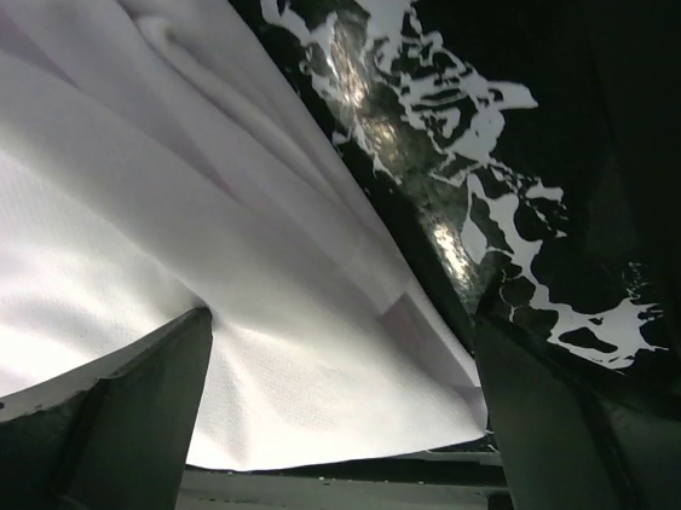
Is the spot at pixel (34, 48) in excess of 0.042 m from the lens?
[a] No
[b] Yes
b
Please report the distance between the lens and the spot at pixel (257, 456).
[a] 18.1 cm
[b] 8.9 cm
a
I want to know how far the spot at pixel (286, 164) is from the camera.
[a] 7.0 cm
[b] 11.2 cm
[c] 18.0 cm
b
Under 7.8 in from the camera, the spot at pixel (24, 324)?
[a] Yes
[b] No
a
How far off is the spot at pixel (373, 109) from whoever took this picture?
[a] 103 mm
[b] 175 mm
a
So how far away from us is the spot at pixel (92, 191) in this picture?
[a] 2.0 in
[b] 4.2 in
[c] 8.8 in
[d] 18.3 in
b
